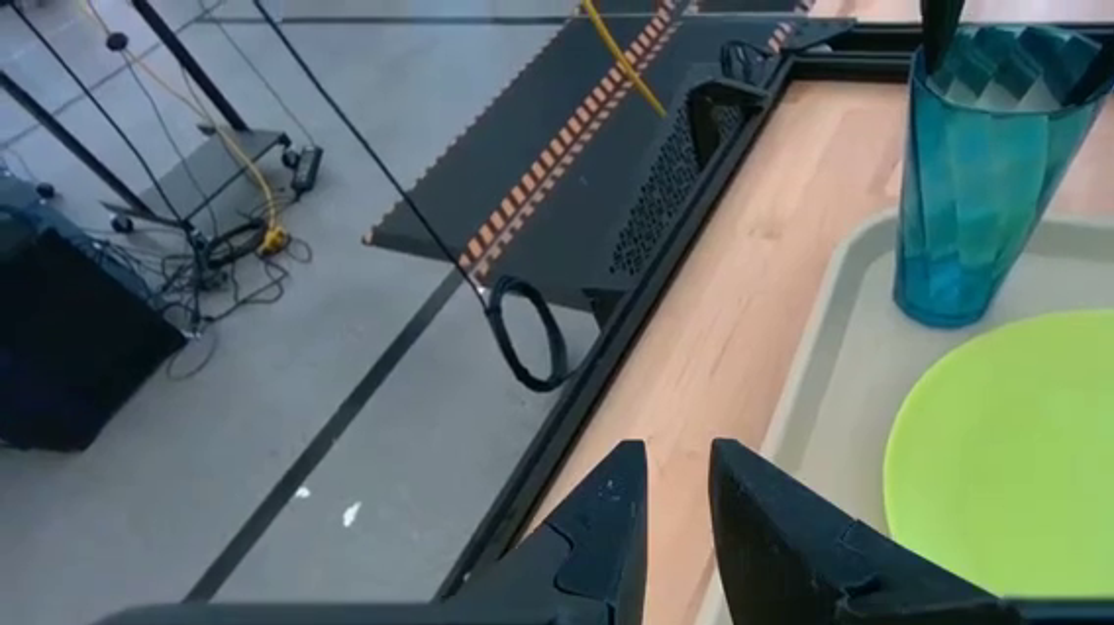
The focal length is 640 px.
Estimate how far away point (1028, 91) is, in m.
0.309
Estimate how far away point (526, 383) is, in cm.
143.8
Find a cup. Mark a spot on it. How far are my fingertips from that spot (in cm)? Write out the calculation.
Where the fingertips would meet: pixel (691, 469), depth ≈ 11.0 cm
Cup: pixel (995, 134), depth ≈ 28.9 cm
Forward = object depth − fingertip depth = 28.9 − 11.0 = 17.9 cm
Right of the fingertips ≈ 15.7 cm
Down from the fingertips ≈ -12.3 cm
Distance = √(forward² + right² + down²) = √(17.9² + 15.7² + (-12.3)²) = 26.8 cm
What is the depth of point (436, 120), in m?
2.545
